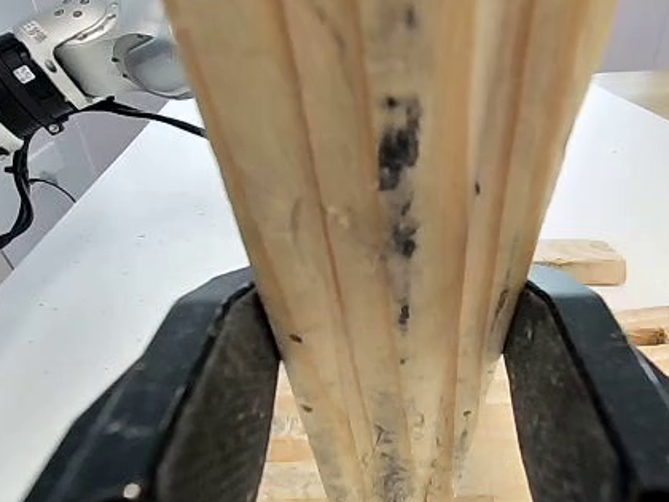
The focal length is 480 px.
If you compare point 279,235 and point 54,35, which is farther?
point 54,35

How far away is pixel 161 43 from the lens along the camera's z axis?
1.098ft

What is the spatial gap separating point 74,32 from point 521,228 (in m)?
0.356

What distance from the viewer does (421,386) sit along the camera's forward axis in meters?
0.084

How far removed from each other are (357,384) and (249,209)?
0.038 metres

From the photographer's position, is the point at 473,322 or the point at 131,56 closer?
the point at 473,322

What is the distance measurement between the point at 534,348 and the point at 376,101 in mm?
45

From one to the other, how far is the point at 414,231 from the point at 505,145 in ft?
0.052

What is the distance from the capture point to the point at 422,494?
0.364 ft

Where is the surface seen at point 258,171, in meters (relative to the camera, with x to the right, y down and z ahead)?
(-0.009, -0.010, 0.062)

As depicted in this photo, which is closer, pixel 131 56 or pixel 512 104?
pixel 512 104

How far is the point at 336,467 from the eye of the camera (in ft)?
0.346

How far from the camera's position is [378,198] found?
6.1cm

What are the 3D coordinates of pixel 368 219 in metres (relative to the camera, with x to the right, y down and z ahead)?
(0.005, -0.004, 0.063)

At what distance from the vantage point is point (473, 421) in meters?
0.100

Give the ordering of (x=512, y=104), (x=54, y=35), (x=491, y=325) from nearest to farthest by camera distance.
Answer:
(x=512, y=104), (x=491, y=325), (x=54, y=35)

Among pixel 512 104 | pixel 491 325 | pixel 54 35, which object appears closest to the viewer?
pixel 512 104

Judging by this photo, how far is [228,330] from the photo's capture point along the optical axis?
2.80 inches

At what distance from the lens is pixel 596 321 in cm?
6.4

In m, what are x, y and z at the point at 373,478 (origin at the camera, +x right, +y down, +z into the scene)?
(0.009, 0.050, 0.105)

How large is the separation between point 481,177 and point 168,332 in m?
0.048

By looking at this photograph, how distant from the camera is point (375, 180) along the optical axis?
0.060 meters
